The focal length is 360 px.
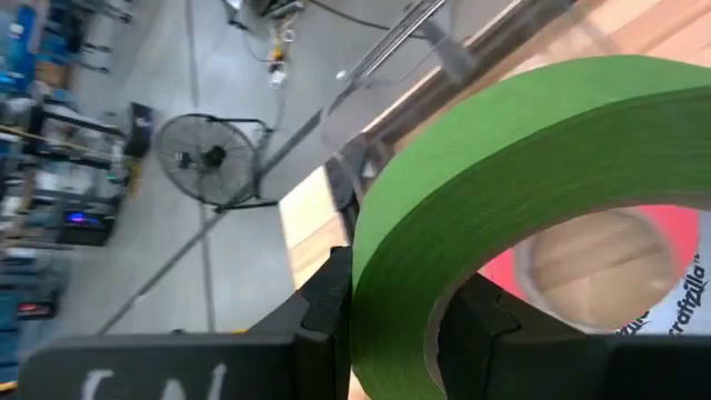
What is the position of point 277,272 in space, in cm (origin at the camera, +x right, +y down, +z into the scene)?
(-42.4, 36.2, 187.6)

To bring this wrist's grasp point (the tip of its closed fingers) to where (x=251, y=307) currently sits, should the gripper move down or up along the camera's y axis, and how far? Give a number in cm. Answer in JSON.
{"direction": "down", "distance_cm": 55.4}

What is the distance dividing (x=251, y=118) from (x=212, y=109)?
0.762 metres

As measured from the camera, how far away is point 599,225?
23.1 cm

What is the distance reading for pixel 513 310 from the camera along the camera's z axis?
0.219 ft

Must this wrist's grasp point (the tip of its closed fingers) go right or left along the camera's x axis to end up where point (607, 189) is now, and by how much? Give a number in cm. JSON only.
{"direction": "right", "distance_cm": 3.4}

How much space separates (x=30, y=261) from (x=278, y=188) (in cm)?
482.7

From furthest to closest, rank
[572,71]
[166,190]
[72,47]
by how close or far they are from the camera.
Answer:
[72,47] > [166,190] > [572,71]

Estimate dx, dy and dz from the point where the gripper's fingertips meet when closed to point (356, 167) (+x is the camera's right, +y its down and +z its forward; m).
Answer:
(-0.013, -0.056, 0.261)

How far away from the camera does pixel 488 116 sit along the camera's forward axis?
0.068m

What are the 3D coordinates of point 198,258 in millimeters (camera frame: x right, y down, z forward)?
(-1132, 388, 2531)

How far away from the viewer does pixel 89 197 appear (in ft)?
13.722

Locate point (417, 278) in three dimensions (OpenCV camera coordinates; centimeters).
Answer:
(1.2, 1.5, 7.3)

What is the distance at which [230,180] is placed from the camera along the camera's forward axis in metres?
1.943

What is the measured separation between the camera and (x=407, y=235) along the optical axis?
0.068 metres

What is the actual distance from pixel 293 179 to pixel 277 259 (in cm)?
43.1

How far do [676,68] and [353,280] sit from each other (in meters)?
0.070

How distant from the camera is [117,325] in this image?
136.14 inches

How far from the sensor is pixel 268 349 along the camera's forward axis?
0.035 metres

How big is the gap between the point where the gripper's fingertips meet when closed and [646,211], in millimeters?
181

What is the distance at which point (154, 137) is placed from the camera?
3715 mm

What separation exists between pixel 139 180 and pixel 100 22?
3.973 meters

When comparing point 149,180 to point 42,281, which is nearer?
point 149,180

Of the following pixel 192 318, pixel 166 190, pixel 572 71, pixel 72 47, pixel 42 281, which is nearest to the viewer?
pixel 572 71

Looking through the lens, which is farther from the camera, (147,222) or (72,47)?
(72,47)

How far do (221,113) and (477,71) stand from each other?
267.3cm

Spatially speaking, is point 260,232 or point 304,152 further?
point 260,232
